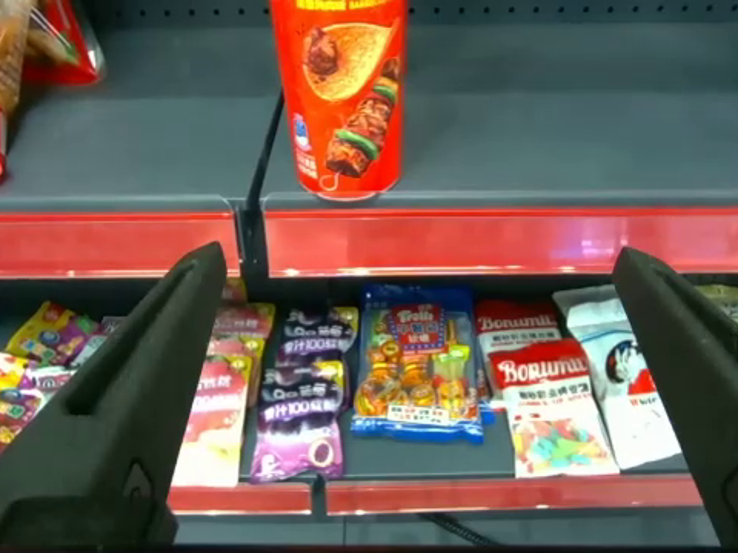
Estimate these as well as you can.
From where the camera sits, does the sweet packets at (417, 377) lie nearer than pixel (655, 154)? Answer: No
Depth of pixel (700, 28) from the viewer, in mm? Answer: It's roughly 480 mm from the lens.
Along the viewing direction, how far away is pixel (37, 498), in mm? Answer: 66 mm.
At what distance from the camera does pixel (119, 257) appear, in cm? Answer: Somewhere near 30.9 cm.
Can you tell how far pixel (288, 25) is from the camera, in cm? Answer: 23.7 cm, roughly.
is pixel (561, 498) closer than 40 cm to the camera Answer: No
